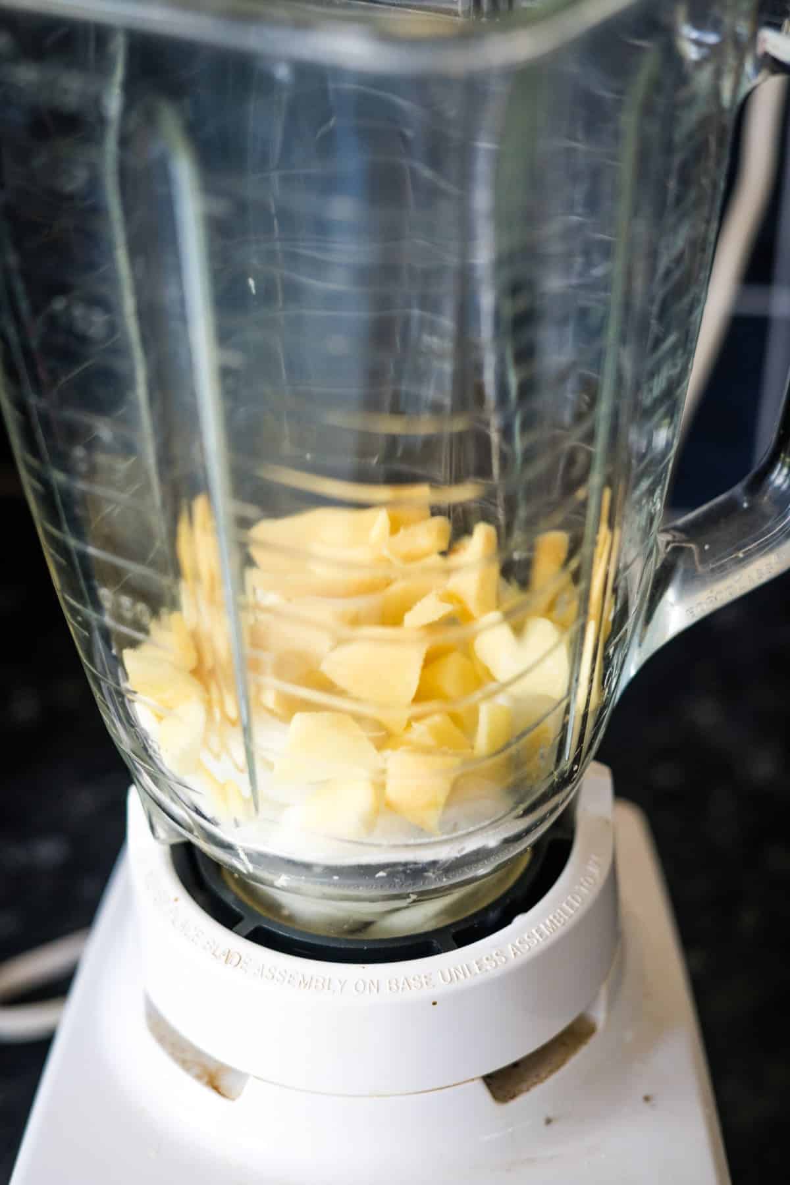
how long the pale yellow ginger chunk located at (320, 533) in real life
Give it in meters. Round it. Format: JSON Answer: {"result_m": 0.03}
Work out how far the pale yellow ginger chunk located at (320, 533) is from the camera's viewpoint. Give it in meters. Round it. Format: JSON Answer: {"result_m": 0.40}
